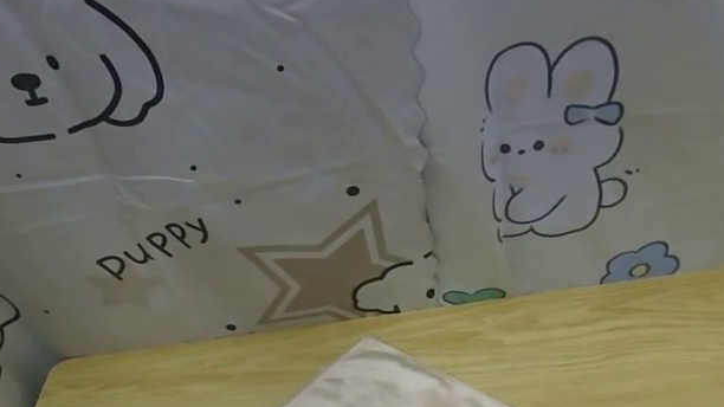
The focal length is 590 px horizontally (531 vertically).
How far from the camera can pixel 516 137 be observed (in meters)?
0.639

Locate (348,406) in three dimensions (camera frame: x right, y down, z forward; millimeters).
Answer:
(-14, 251, 629)

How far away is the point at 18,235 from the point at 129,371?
23.5 centimetres

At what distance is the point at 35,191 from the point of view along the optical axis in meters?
0.581

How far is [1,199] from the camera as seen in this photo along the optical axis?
585mm

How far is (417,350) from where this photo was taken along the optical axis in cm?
69.1

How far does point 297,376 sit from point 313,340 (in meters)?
0.068

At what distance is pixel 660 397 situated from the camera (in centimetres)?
60.3

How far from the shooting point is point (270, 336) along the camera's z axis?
29.48 inches

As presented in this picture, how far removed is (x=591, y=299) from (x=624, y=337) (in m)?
0.074

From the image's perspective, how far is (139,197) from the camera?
59.6cm

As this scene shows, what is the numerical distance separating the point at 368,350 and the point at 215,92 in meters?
0.372

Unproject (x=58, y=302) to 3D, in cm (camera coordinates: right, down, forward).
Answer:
(-37.2, 13.2, 68.3)

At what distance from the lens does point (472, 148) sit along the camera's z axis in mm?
612

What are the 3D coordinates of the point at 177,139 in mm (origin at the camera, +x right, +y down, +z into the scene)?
(-176, -66, 564)

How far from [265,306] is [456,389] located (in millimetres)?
254

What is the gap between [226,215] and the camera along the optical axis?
0.624 meters
